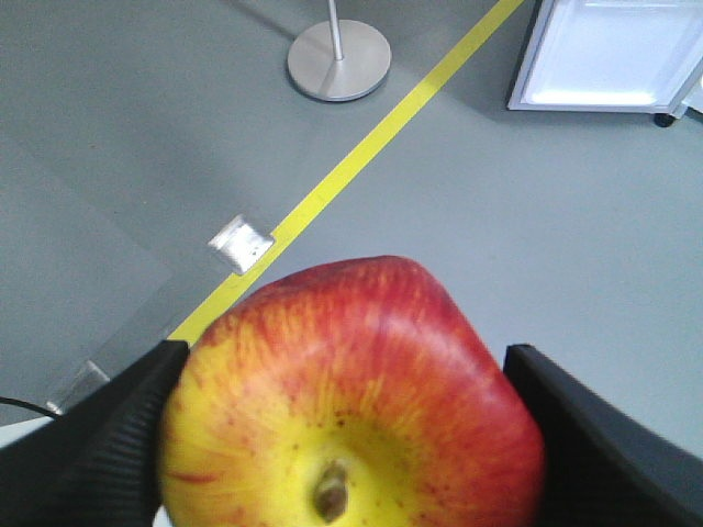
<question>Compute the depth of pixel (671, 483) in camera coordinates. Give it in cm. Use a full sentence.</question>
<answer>From the lens, pixel (671, 483) is about 6.9 centimeters away.</answer>
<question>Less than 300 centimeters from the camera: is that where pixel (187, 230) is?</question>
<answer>yep</answer>
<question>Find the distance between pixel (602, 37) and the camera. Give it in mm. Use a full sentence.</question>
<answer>Along the camera's viewing axis, pixel (602, 37) is 1097 millimeters out.</answer>
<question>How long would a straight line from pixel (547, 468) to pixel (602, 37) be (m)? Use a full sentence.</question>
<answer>The distance of pixel (547, 468) from pixel (602, 37) is about 1.193 meters.</answer>
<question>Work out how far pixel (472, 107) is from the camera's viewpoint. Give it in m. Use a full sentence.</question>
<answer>Looking through the camera, pixel (472, 107) is about 1.391 meters away.</answer>
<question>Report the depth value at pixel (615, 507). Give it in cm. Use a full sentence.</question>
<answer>The estimated depth of pixel (615, 507) from the camera is 7.6 centimeters.</answer>
